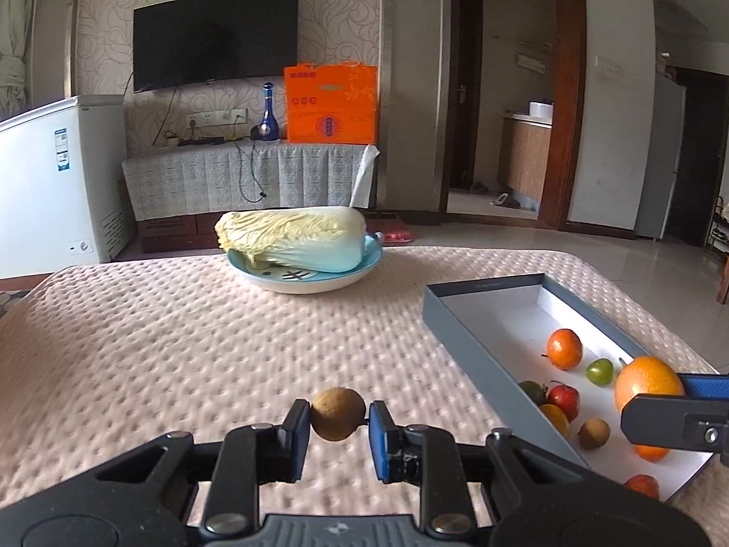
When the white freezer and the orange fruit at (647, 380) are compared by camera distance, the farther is the white freezer.
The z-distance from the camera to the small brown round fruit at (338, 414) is 0.14 m.
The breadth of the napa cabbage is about 0.08 m.
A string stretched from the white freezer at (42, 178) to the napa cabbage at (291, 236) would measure 1.67 m.
